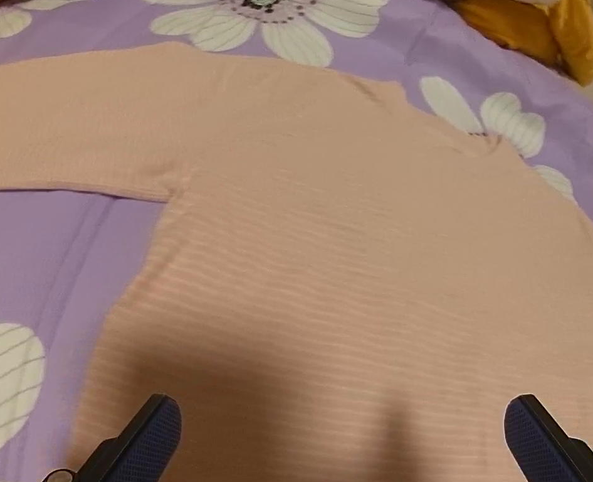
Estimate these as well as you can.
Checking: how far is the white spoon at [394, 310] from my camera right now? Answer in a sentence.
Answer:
This photo doesn't show any white spoon.
